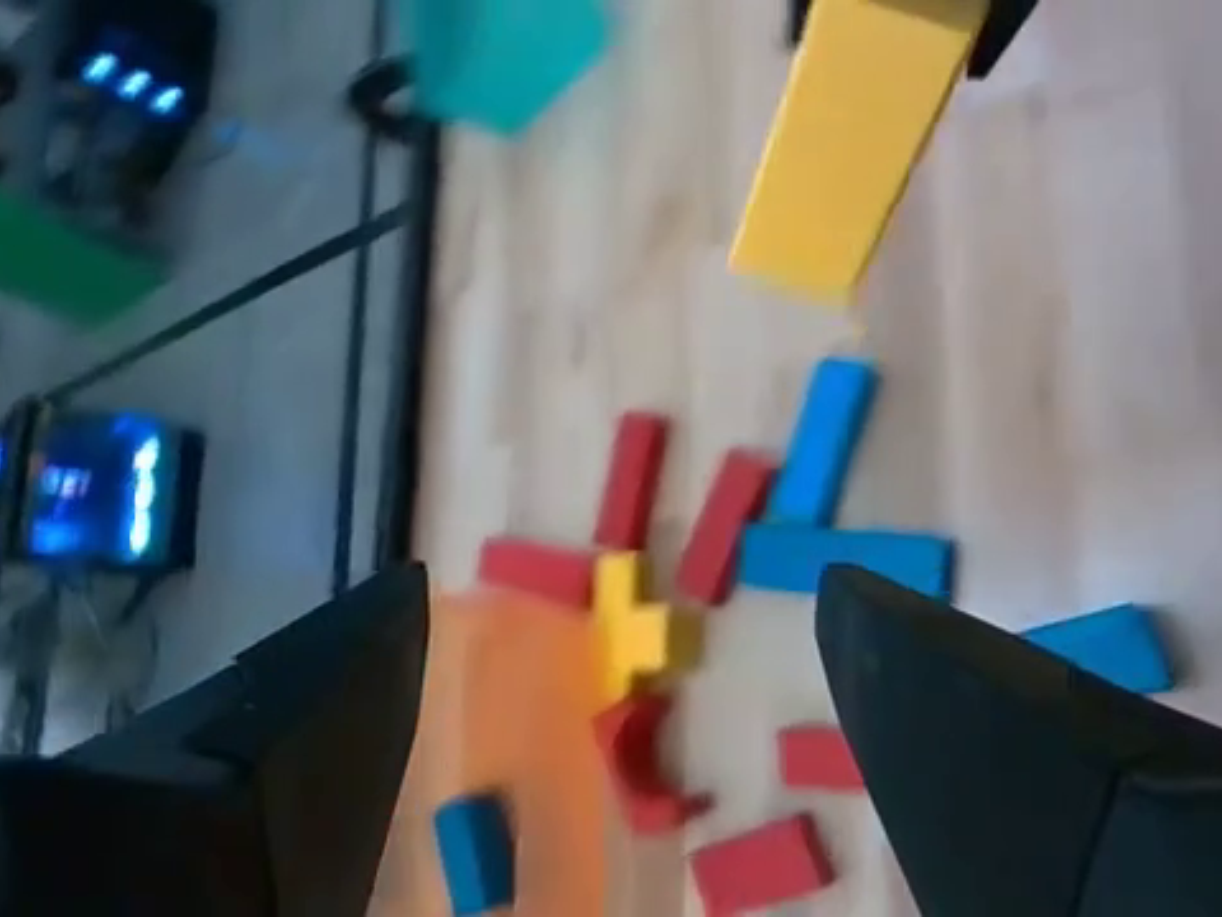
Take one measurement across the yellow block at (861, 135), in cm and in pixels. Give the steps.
Physical size ≈ 3.0 cm
Endpoints: (780, 107), (917, 155)
Size in the image = √((917 − 780)² + (155 − 107)²) = 145 px
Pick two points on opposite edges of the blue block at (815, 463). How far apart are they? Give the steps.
Physical size ≈ 7.7 cm
Endpoints: (798, 520), (848, 360)
Size in the image = √((848 − 798)² + (520 − 360)²) = 168 px
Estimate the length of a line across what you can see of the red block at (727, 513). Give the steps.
Physical size ≈ 7.6 cm
Endpoints: (696, 599), (750, 454)
Size in the image = √((750 − 696)² + (599 − 454)²) = 155 px
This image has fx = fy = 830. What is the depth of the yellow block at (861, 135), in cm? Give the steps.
Distance = focal length × physical size / size in the image = 830 × 3.0 / 145 = 17.2 cm
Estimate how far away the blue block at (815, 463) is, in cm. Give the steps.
Distance = focal length × physical size / size in the image = 830 × 7.7 / 168 = 38.0 cm
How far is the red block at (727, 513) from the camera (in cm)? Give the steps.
Distance = focal length × physical size / size in the image = 830 × 7.6 / 155 = 40.7 cm
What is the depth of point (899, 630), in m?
0.09
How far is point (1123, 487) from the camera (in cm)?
30.7
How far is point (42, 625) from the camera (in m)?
2.82
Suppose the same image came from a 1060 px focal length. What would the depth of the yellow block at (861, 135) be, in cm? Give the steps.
Distance = focal length × physical size / size in the image = 1060 × 3.0 / 145 = 21.9 cm
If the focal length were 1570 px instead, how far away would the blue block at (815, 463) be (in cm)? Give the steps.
Distance = focal length × physical size / size in the image = 1570 × 7.7 / 168 = 72.0 cm
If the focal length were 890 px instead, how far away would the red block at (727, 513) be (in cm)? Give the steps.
Distance = focal length × physical size / size in the image = 890 × 7.6 / 155 = 43.6 cm
